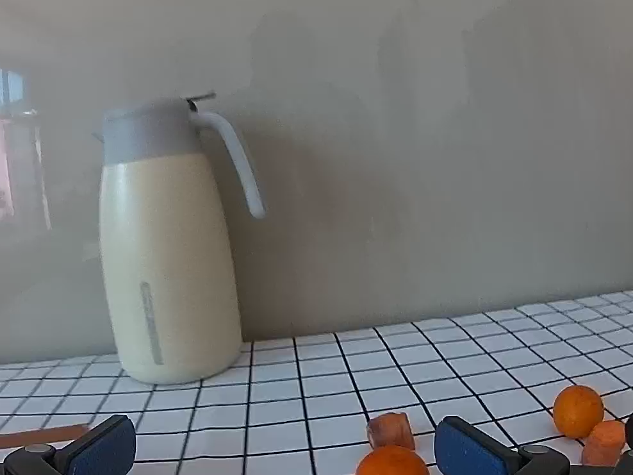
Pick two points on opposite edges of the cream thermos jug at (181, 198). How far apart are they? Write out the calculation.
Real size ≈ 27.0 cm
Edges: (181, 99), (181, 382)
Apparent size = 382 − 99 = 283 px
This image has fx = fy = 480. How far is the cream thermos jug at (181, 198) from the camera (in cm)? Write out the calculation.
Distance from the camera = focal length × real size / apparent size = 480 × 27.0 / 283 = 45.8 cm
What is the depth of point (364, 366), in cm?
45.6
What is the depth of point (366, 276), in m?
0.557
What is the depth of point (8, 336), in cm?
55.7
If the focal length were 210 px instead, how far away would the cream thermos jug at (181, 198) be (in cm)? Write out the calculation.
Distance from the camera = focal length × real size / apparent size = 210 × 27.0 / 283 = 20.0 cm
